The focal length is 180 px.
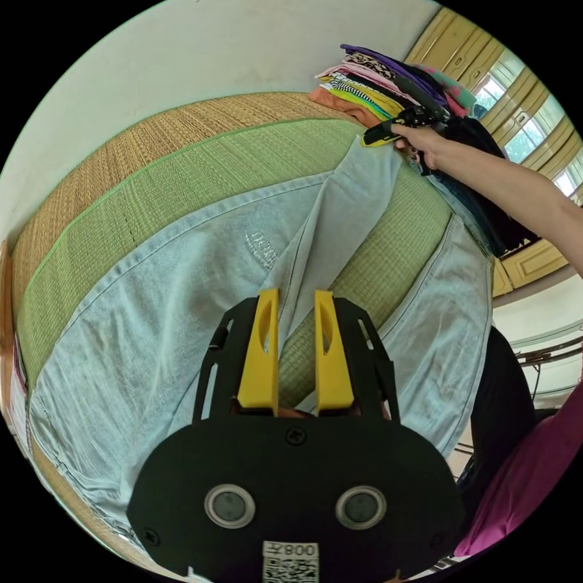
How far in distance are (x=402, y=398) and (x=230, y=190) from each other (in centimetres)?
51.1

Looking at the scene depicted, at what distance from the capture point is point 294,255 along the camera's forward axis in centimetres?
28.9

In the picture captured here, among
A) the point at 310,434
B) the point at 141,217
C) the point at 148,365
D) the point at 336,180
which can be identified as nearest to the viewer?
the point at 310,434

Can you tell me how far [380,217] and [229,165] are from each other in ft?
1.223

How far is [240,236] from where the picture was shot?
10.88 inches

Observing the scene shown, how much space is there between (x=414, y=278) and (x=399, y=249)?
7.7cm

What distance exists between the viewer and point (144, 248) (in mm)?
237

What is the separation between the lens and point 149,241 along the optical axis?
242mm

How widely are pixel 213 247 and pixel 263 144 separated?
358 mm

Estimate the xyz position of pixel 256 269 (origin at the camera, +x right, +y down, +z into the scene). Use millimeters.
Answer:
(-52, -33, 269)

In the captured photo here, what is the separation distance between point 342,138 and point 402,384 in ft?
2.433

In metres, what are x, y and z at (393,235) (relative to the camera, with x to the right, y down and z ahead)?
(0.246, -0.136, 0.388)

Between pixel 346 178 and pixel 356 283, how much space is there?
27.9cm

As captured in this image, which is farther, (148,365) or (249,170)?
(249,170)

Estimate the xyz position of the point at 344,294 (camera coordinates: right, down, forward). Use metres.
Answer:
(0.092, 0.004, 0.308)

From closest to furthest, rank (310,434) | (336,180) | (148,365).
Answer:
(310,434)
(148,365)
(336,180)

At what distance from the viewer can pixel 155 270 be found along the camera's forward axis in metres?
0.235

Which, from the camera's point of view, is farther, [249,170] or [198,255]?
[249,170]

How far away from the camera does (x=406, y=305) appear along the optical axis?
1.036 ft

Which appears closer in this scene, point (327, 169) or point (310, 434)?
point (310, 434)

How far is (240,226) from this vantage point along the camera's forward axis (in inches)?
11.06

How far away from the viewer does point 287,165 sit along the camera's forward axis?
0.386 metres

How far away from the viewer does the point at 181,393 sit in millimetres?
193
